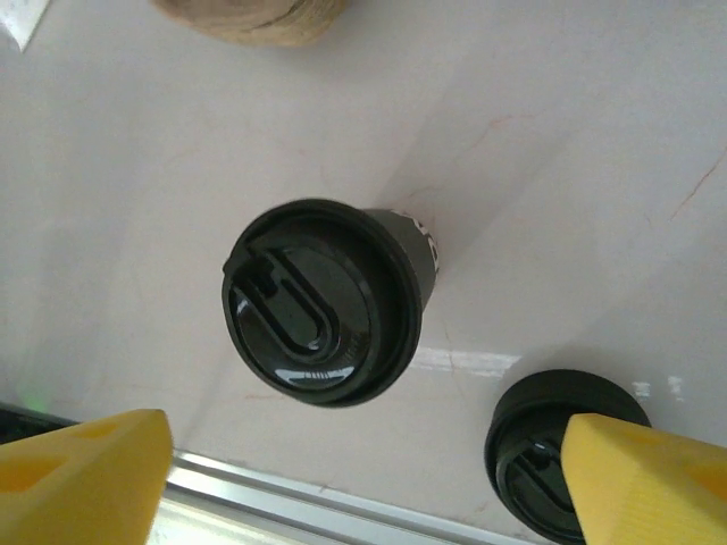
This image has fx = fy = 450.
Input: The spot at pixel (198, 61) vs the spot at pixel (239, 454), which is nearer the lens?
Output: The spot at pixel (198, 61)
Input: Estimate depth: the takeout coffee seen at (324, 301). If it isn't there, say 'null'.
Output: 6.6 inches
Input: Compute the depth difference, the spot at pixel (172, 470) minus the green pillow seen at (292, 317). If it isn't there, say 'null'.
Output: null
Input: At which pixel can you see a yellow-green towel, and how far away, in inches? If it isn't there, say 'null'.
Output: null
